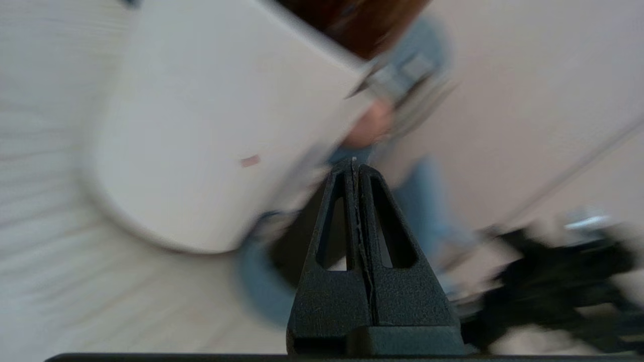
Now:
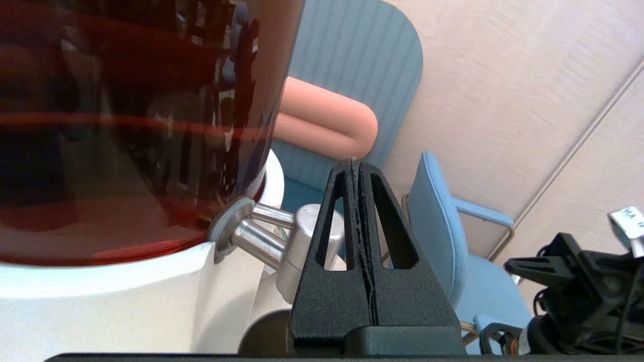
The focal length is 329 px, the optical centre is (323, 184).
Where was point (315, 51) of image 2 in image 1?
hidden
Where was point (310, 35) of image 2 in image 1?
hidden
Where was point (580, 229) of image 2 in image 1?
hidden
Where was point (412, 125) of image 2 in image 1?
[420, 133]
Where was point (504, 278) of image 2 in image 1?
hidden
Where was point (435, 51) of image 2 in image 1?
[463, 75]
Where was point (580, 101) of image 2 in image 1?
[563, 159]
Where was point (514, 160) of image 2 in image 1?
[494, 193]
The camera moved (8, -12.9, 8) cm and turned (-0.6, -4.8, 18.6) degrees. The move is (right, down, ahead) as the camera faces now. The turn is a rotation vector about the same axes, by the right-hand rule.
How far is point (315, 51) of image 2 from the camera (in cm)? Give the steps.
Same point in image 1: hidden, so can't triangulate
Depth by eye ≈ 102.6 cm
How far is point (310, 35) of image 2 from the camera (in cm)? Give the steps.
Same point in image 1: hidden, so can't triangulate
Depth by eye ≈ 100.5 cm
